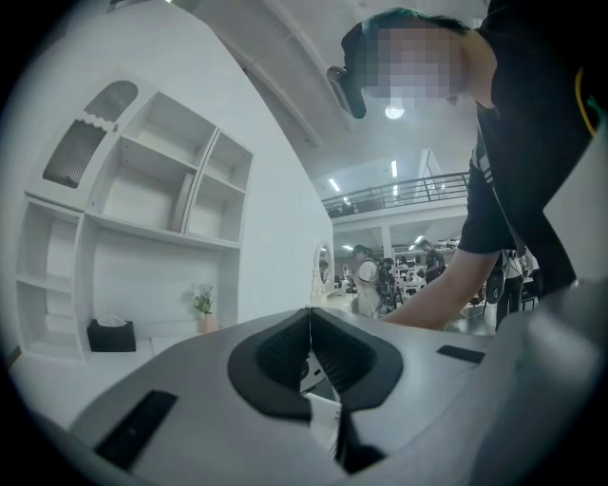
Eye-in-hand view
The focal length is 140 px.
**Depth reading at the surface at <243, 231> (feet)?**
About 2.6 feet.

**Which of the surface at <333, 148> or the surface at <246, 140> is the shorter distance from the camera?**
The surface at <246, 140>.

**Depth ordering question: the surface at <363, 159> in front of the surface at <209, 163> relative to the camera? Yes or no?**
No.

